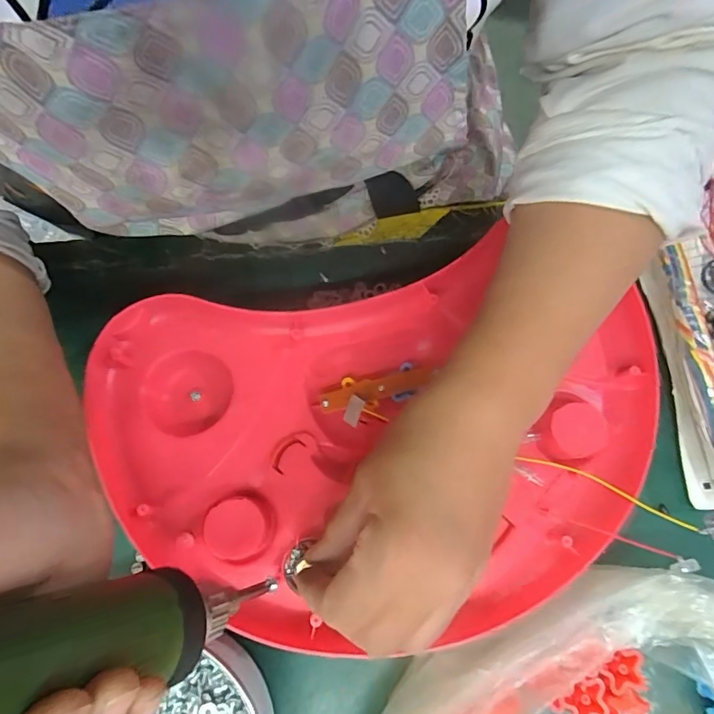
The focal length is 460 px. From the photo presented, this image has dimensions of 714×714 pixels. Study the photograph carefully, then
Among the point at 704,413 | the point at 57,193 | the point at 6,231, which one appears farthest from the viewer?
the point at 704,413

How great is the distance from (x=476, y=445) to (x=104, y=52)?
203mm

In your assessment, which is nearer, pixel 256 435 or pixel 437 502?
pixel 437 502

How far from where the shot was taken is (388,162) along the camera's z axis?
24.8 cm

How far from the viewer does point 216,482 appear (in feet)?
0.90

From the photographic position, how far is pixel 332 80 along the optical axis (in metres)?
0.19

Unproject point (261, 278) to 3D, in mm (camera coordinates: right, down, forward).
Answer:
(-74, -61, 358)

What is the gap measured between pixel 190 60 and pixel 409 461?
179mm

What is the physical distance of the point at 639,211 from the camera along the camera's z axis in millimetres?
215

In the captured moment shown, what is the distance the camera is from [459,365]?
8.26 inches

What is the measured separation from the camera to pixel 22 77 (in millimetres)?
164

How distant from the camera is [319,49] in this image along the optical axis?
7.02 inches

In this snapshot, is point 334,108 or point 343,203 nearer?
point 334,108

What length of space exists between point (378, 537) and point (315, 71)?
188mm

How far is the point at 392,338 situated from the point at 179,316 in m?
0.14

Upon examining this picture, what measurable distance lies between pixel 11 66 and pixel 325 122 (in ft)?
0.38

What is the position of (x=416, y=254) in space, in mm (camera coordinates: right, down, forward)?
(46, -78, 355)

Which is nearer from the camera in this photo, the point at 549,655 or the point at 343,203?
the point at 549,655

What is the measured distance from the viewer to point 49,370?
229mm

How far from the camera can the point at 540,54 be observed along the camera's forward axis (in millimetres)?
247

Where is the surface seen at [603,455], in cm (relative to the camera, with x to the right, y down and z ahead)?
(15.1, 6.1, 28.4)

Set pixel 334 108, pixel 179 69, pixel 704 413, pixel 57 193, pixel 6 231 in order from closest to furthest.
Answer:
pixel 179 69 → pixel 334 108 → pixel 57 193 → pixel 6 231 → pixel 704 413

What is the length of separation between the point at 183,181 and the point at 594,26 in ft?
0.67
